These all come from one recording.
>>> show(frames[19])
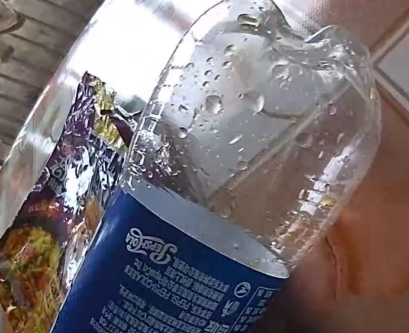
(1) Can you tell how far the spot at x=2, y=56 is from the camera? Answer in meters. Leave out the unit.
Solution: 2.03
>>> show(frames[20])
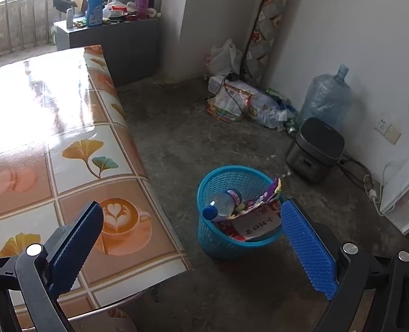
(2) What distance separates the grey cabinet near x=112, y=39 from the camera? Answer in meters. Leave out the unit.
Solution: 0.96
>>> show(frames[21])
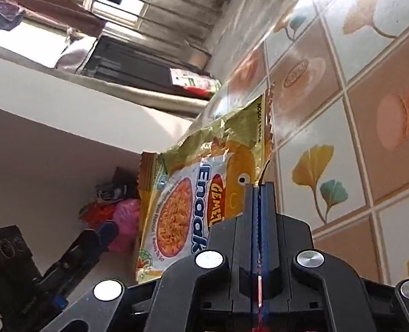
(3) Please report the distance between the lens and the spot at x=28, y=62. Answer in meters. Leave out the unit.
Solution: 1.48
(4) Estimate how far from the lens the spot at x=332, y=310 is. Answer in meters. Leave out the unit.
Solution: 0.06
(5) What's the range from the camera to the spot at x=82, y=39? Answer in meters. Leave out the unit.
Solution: 2.35
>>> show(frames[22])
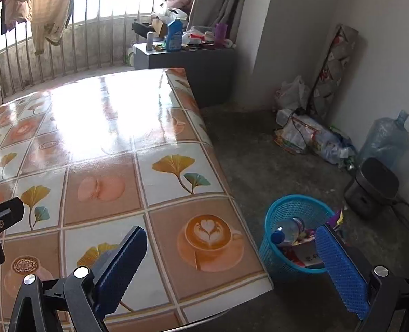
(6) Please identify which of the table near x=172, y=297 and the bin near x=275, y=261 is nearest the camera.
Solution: table
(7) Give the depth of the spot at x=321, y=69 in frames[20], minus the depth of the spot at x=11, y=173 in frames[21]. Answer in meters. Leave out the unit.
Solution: -0.44
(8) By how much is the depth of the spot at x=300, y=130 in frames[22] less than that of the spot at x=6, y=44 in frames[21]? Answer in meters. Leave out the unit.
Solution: 0.85
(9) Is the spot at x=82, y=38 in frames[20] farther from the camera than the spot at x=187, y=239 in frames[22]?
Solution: Yes
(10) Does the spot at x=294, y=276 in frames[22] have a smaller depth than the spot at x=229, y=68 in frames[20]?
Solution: Yes
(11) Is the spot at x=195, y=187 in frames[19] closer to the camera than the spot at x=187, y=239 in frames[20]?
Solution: Yes
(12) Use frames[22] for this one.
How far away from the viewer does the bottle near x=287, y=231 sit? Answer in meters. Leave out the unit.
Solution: 0.46
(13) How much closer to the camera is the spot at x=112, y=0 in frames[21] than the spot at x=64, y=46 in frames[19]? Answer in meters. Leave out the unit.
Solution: 0.32
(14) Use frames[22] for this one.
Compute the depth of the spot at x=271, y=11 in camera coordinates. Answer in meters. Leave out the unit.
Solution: 0.95
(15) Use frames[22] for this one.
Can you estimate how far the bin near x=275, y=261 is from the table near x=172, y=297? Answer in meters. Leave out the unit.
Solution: 0.43
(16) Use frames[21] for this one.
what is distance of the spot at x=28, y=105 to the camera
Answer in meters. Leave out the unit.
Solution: 1.33
